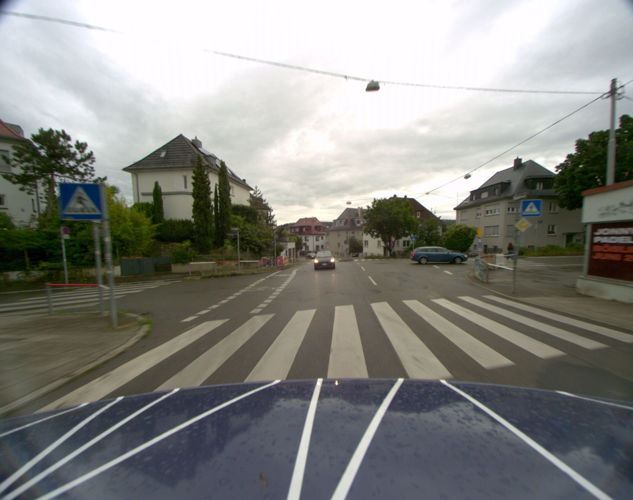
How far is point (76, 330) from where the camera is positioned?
5794 mm

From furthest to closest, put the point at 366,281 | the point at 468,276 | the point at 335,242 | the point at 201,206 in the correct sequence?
1. the point at 335,242
2. the point at 201,206
3. the point at 468,276
4. the point at 366,281

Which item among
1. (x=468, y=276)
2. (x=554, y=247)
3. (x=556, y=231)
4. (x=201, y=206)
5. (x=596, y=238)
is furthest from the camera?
(x=556, y=231)

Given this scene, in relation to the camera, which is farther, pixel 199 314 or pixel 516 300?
pixel 516 300

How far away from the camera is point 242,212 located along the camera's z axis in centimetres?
2370

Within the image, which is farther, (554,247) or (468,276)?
(554,247)

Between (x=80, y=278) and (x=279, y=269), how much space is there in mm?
12580

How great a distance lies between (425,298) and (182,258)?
1582 cm

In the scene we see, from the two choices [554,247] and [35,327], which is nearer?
[35,327]

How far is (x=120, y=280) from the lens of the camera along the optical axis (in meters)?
14.8

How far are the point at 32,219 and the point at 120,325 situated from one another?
17199mm

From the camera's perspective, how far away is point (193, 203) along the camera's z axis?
17572mm

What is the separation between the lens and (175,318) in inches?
272

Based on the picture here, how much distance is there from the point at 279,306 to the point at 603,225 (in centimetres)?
1069

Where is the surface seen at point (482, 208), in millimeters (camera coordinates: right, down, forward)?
(26293, -6539, 37633)

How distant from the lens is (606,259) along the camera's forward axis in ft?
24.1

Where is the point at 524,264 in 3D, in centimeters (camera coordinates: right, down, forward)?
(1587, 112, 1789)

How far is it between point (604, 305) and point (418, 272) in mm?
8415

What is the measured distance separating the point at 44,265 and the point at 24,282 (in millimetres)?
1177

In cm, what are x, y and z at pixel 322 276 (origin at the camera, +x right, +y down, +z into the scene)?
(39, 169, 1479)

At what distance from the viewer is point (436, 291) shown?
9075mm

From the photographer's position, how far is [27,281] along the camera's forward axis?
1326 cm

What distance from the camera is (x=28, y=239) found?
12741 millimetres
